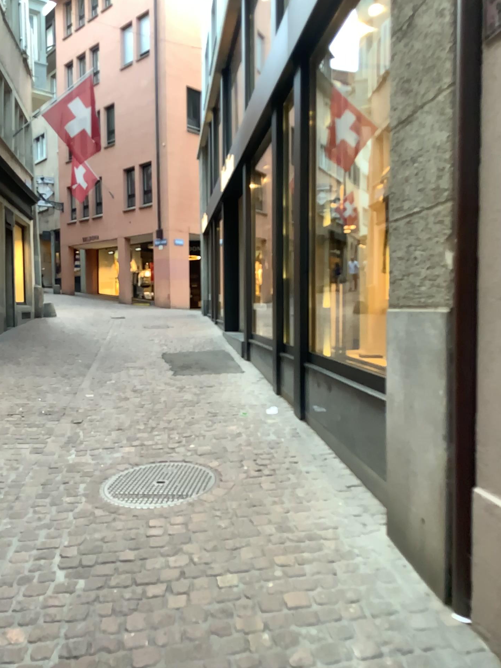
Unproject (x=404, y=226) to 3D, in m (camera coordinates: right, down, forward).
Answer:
(0.67, -0.47, 2.40)

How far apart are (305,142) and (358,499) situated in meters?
3.04

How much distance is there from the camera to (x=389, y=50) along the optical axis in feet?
8.44

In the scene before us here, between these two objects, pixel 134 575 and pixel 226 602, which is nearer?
pixel 226 602

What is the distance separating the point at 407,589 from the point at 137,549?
123 centimetres

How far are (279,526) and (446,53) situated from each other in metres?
2.24

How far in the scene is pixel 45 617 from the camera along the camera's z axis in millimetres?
2133

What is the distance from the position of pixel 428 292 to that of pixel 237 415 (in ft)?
9.83

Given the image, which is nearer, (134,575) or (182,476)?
(134,575)

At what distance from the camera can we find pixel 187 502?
3.15 m

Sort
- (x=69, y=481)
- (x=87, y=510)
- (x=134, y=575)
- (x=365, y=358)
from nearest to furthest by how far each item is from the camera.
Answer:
1. (x=134, y=575)
2. (x=87, y=510)
3. (x=69, y=481)
4. (x=365, y=358)

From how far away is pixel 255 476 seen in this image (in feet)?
11.5

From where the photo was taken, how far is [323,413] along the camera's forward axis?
4.17 meters

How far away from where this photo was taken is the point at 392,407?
259 centimetres

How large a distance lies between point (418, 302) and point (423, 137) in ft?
2.20

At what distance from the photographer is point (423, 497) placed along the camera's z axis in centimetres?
231

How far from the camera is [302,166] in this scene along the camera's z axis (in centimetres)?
478

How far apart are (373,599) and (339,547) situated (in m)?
0.42

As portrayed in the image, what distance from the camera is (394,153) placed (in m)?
2.44

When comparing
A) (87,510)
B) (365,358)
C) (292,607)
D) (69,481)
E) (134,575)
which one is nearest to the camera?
(292,607)

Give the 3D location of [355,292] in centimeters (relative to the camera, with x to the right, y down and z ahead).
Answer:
(94, -37, 497)

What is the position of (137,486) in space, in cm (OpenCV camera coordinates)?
(-69, 93, 339)

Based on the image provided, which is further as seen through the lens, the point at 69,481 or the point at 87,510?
the point at 69,481
